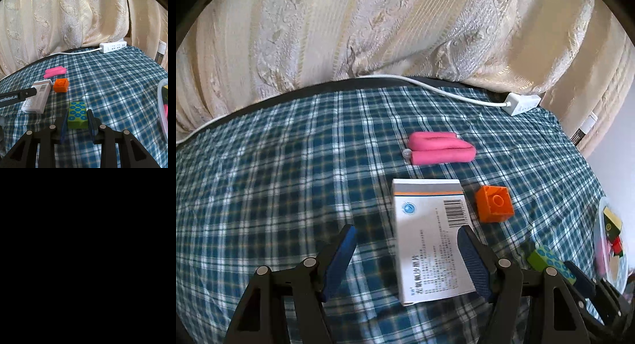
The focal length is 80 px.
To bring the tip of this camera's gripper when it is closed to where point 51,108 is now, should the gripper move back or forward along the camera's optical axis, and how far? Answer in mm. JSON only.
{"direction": "forward", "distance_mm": 37}

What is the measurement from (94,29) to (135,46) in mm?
319

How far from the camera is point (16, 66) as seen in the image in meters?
0.362

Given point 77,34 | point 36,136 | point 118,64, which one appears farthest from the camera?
point 77,34

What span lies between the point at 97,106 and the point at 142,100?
0.367 ft

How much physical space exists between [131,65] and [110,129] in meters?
0.266

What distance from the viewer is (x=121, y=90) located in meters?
0.177

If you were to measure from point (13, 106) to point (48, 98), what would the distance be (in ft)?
0.464

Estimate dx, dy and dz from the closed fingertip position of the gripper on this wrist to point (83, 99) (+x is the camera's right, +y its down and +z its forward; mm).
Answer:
(6, -15, 47)

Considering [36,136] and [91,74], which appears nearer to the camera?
[36,136]

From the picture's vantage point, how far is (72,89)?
0.199m

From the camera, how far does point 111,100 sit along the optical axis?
6.37 inches

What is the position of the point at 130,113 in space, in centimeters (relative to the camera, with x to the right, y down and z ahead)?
(9.4, 5.6, 13.3)

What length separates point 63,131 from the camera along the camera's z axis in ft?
0.252

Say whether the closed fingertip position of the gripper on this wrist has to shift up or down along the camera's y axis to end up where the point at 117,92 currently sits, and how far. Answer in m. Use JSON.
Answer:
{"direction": "up", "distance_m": 0.029}

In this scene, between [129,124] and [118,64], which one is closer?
[129,124]

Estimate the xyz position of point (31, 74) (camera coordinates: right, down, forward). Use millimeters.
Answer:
(-225, -47, 291)

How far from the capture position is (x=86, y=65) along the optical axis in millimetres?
277

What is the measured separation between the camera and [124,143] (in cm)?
5.3

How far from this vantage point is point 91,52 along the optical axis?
35.8 centimetres

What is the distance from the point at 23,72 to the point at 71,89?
33.7 centimetres

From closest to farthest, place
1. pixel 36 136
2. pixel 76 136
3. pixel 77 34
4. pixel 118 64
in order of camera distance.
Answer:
1. pixel 36 136
2. pixel 76 136
3. pixel 118 64
4. pixel 77 34

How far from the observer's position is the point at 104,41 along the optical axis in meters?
0.325

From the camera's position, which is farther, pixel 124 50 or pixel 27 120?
pixel 124 50

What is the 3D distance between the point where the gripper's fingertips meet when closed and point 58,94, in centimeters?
9.1

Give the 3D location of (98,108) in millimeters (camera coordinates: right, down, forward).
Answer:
(29, 49, 152)

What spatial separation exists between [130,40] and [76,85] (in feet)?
1.625
